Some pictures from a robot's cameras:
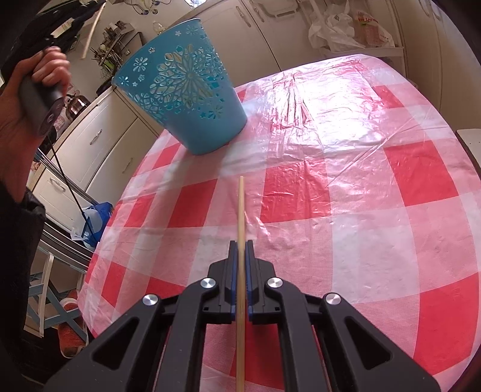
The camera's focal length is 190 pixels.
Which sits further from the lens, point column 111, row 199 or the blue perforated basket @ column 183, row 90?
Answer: Point column 111, row 199.
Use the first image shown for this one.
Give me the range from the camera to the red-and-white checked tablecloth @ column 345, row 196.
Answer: 115 millimetres.
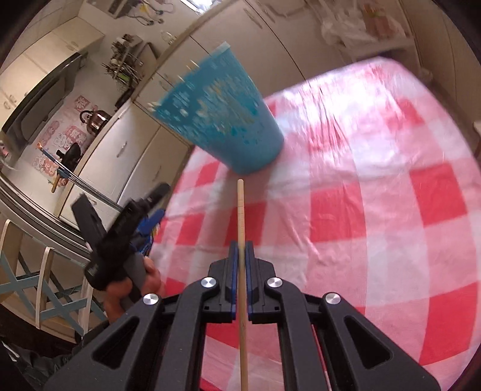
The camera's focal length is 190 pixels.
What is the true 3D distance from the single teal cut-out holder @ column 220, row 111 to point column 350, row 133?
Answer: 154 millimetres.
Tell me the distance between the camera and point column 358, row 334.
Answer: 46 millimetres.
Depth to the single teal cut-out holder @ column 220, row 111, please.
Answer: 180 millimetres.
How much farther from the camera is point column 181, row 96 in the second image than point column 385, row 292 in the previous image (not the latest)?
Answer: 88 millimetres.
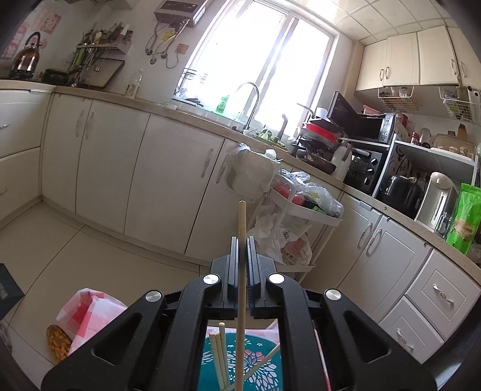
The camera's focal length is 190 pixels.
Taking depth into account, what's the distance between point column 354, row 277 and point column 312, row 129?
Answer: 917 millimetres.
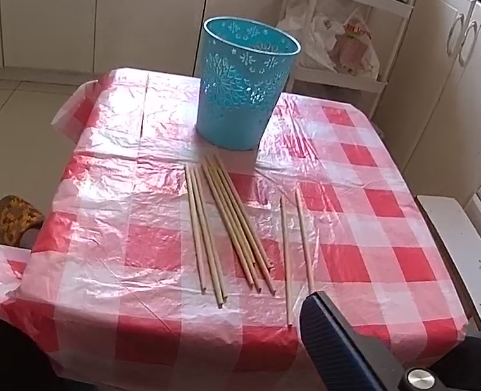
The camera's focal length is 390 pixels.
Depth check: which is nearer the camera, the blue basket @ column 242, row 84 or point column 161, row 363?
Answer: Point column 161, row 363.
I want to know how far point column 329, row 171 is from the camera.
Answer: 575 millimetres.
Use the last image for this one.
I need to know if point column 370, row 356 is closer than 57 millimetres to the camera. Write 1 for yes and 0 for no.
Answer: 0
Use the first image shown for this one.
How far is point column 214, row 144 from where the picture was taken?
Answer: 226 millimetres.
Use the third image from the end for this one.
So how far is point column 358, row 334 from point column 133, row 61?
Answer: 2025 millimetres.
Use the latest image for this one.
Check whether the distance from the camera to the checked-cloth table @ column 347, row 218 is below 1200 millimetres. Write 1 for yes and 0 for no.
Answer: 1
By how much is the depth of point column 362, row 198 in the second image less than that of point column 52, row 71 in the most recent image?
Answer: 1150 millimetres.
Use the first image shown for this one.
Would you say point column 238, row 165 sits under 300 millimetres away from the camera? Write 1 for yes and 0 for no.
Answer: 1
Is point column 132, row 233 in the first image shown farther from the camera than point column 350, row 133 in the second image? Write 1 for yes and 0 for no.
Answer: 1
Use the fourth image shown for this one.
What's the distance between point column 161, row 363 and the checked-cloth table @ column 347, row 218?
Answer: 302 millimetres.
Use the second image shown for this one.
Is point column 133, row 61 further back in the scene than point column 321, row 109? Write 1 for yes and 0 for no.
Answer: 1
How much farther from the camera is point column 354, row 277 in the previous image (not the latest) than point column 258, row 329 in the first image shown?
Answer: 612 millimetres.
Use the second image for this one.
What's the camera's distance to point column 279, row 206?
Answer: 204 millimetres.
